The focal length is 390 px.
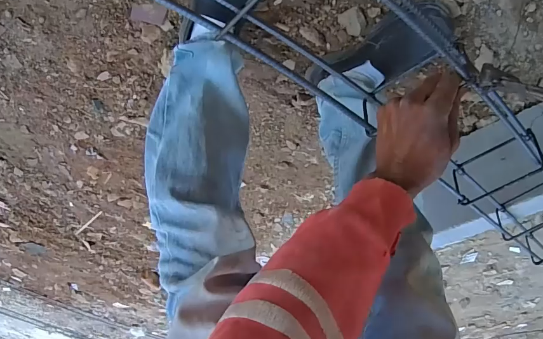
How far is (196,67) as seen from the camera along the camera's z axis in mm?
523

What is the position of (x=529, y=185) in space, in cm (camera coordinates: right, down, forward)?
(47.1, 1.2, 60.5)

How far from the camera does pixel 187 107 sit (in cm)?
51.5

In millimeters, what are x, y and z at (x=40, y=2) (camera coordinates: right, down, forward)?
(-428, -327, 584)

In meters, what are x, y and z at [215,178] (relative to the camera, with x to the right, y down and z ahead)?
(-0.067, 0.010, 0.463)

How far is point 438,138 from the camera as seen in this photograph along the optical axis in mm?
357

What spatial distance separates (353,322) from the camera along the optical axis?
0.28 meters

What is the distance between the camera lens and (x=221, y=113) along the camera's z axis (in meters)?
0.53

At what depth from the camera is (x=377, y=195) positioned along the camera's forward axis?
355 mm

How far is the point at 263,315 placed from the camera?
0.24 metres

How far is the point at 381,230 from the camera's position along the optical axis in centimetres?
33.2

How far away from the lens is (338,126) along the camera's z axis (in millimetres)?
591
